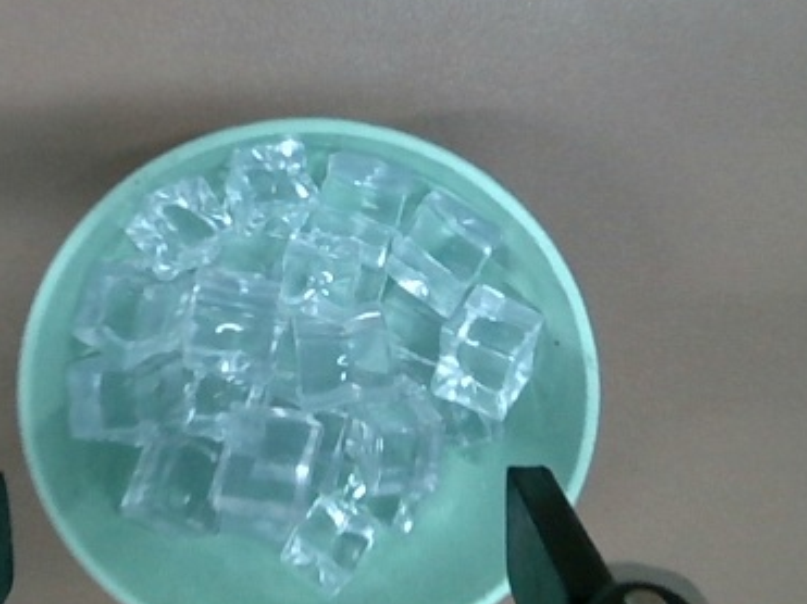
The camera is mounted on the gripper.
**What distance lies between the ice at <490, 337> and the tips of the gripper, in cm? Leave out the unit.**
7.5

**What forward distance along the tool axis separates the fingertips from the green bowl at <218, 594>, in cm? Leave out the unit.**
4.5

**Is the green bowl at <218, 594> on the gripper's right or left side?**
left

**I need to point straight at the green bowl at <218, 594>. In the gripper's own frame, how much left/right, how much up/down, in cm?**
1.3 left; 5.2 down

